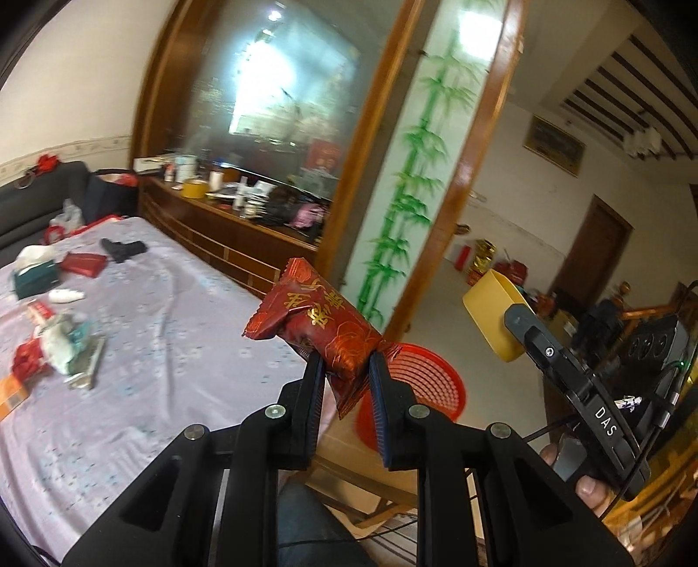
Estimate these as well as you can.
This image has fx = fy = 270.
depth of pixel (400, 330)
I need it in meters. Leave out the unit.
0.702
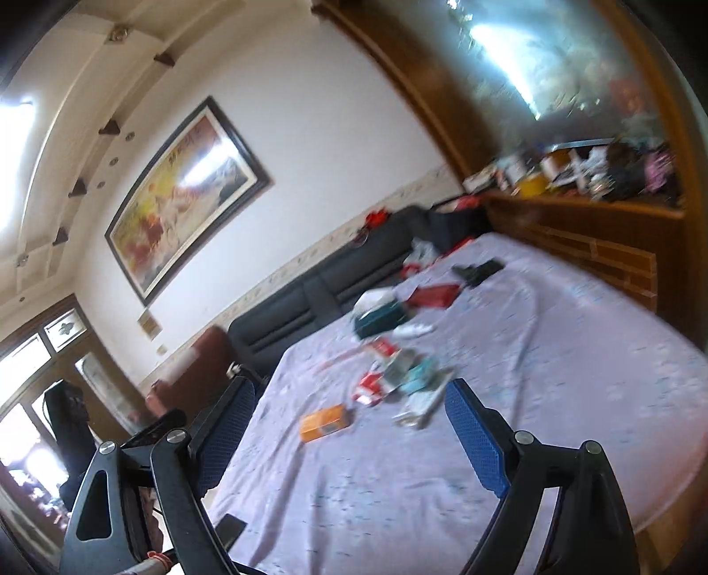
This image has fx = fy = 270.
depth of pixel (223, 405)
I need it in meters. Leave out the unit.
0.091
